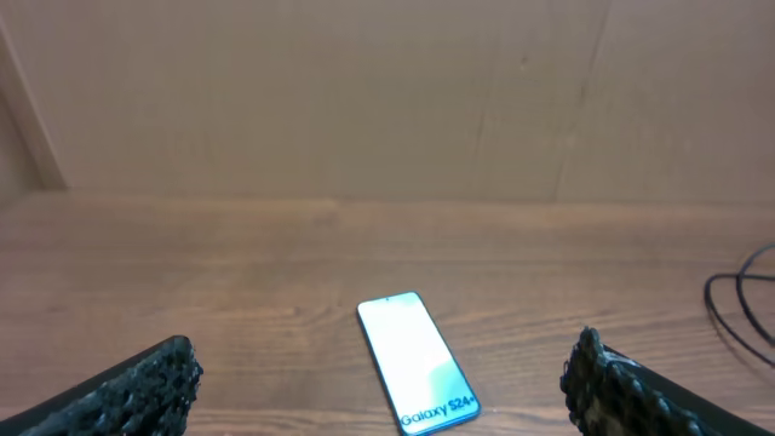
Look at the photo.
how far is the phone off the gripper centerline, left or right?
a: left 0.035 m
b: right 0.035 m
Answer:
b
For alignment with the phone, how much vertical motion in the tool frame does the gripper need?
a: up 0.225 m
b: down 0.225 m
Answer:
b
